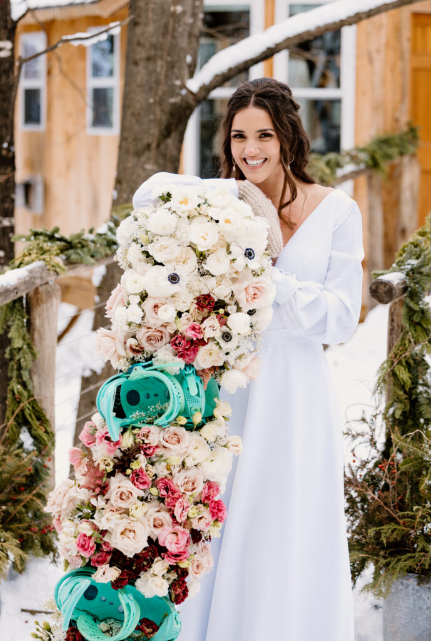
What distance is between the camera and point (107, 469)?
204cm

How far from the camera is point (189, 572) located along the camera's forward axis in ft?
6.81

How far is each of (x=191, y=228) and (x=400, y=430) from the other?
1.63 meters

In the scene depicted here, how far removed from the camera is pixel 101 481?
208cm

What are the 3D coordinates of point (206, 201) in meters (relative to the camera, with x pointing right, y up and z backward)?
(-0.03, 0.34, -2.11)

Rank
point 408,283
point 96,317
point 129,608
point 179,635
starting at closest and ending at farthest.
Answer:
point 129,608, point 179,635, point 408,283, point 96,317

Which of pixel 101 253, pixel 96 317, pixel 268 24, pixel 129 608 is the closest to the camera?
pixel 129 608

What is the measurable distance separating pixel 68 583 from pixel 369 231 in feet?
21.3

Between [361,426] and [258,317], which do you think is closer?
[258,317]

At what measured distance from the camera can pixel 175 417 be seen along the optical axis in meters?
2.03

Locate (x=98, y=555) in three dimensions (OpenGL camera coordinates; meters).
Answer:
(-0.31, -0.63, -1.99)

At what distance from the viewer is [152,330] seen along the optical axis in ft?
6.81

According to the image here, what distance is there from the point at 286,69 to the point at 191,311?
257 inches

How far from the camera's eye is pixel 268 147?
256 cm

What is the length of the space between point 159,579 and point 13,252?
249 centimetres

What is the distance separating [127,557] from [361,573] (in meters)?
1.37

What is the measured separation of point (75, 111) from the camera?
9.43 m

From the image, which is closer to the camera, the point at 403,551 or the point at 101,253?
the point at 403,551

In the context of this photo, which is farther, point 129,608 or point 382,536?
point 382,536

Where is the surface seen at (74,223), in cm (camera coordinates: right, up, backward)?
(-179, 124, -949)

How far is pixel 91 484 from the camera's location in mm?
2088

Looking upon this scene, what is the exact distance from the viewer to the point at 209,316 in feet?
6.79

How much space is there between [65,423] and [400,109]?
4.75m
